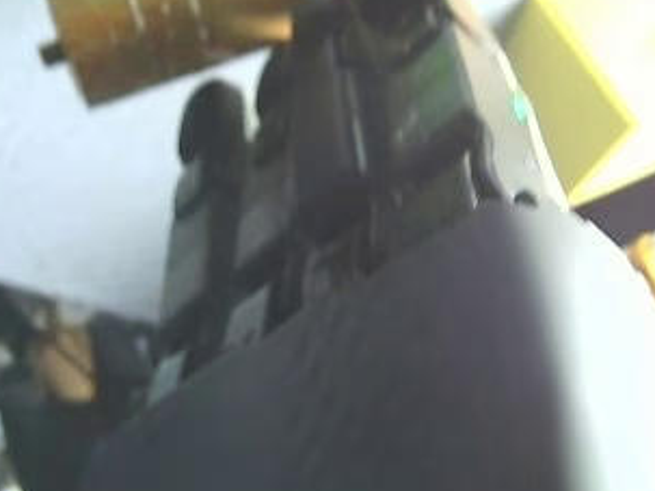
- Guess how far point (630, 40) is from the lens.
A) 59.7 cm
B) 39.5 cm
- B
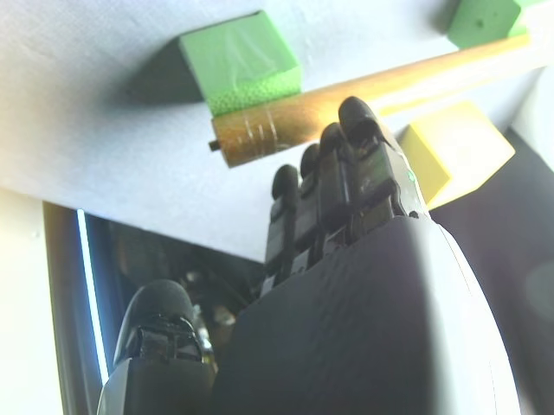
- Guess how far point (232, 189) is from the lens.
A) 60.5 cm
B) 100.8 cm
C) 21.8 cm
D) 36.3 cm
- D
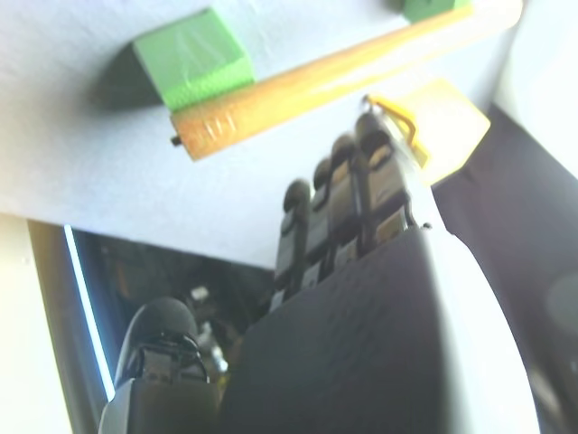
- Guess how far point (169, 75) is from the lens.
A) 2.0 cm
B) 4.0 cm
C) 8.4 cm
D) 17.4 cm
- D
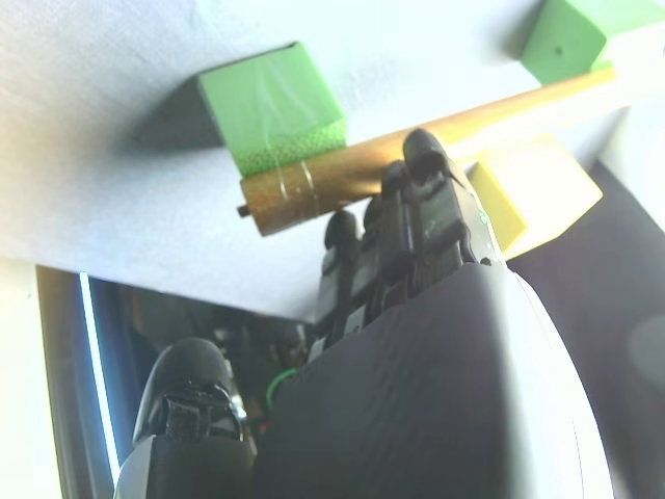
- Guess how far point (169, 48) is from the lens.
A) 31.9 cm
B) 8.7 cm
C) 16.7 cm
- C
